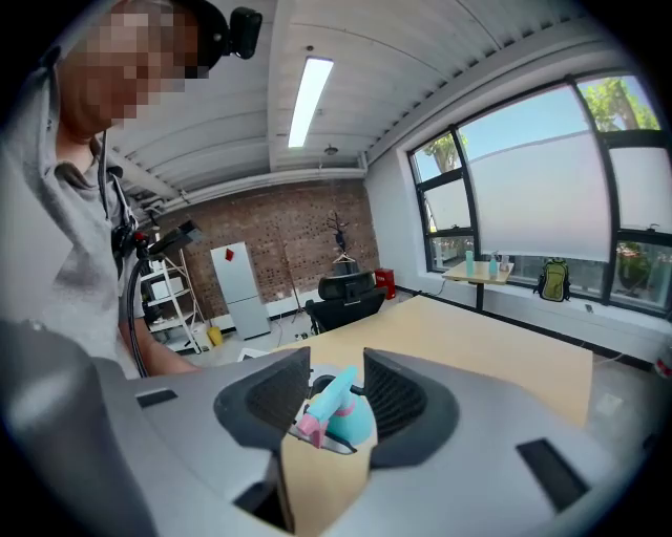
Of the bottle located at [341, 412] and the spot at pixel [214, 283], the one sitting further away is the spot at pixel [214, 283].
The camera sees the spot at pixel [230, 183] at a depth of 2.09 meters.
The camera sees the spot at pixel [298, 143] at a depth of 1.60 meters.
